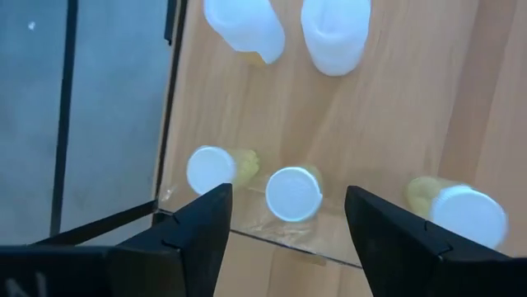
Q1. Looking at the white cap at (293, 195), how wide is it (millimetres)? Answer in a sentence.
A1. Edge to edge, the white cap at (293, 195) spans 27mm.

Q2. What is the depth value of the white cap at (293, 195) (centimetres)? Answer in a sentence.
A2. The distance from the camera to the white cap at (293, 195) is 13.0cm.

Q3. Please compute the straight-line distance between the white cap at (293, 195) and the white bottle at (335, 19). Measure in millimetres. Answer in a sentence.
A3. The distance of the white cap at (293, 195) from the white bottle at (335, 19) is about 84mm.

